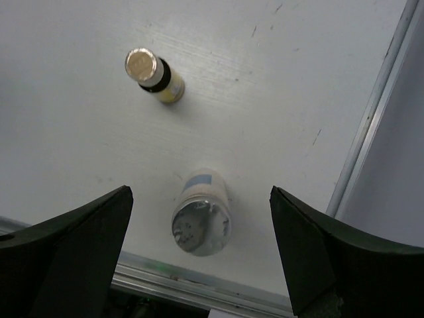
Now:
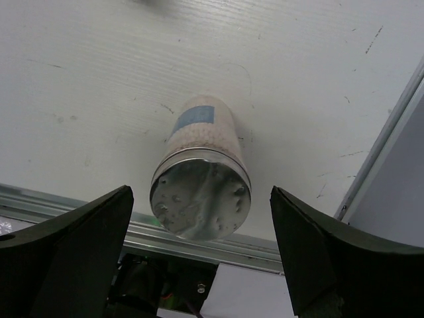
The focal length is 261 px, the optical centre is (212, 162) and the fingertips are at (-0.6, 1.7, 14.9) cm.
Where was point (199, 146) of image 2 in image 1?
[202, 194]
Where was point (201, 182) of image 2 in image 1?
[203, 215]
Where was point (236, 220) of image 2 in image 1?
[223, 241]
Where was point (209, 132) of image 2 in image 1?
[208, 189]
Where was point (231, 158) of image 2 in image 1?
[222, 204]
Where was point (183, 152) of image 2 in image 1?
[192, 198]
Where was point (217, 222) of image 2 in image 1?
[211, 242]
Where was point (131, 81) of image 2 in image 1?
[155, 156]
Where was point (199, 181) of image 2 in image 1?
[202, 214]
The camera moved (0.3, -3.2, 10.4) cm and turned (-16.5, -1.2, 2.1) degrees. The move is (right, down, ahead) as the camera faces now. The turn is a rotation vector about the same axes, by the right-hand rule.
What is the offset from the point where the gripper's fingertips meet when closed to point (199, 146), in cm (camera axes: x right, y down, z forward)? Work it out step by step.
Same point in image 1: (202, 194)
Lens distortion: small
Corrected for the turn = (202, 194) rotated by (16.5, 1.2, -2.1) degrees = (207, 119)
Disparity in y = 119 - 146 = -27 px
Pixels from centre = 119 - 162 = -43 px
Depth = (focal length × move down - pixels from centre × move ahead) / disparity = (261 × (-3.2) - (-43) × 10.4) / (-27) = (-835.2 - (-447.2)) / (-27) = -388 / (-27) = 14.4 cm
Right of the camera = (x - centre x) × depth / focal length = (199 - 212) × 14.4 / 261 = -0.7 cm
Down from the camera = (y - centre y) × depth / focal length = (146 - 162) × 14.4 / 261 = -0.9 cm
From the fingertips = (right, down, depth) - fingertips = (-0.7, -0.9, 14.4) - (-0.6, 1.7, 14.9) = (-0.1, -2.6, -0.5) cm
Between the fingers? no
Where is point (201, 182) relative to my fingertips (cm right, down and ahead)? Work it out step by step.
Same point in image 1: (203, 215)
Lens distortion: small
Corrected for the turn = (203, 215) rotated by (16.5, 1.2, -2.1) degrees = (209, 139)
Disparity in y = 139 - 182 = -43 px
Pixels from centre = 139 - 162 = -23 px
Depth = (focal length × move down - pixels from centre × move ahead) / disparity = (261 × (-3.2) - (-23) × 10.4) / (-43) = (-835.2 - (-239.2)) / (-43) = -596 / (-43) = 13.9 cm
Right of the camera = (x - centre x) × depth / focal length = (201 - 212) × 13.9 / 261 = -0.6 cm
Down from the camera = (y - centre y) × depth / focal length = (182 - 162) × 13.9 / 261 = 1.1 cm
From the fingertips = (right, down, depth) - fingertips = (-0.6, 1.1, 13.9) - (-0.6, 1.7, 14.9) = (0.0, -0.6, -1.0) cm
Between the fingers? maybe
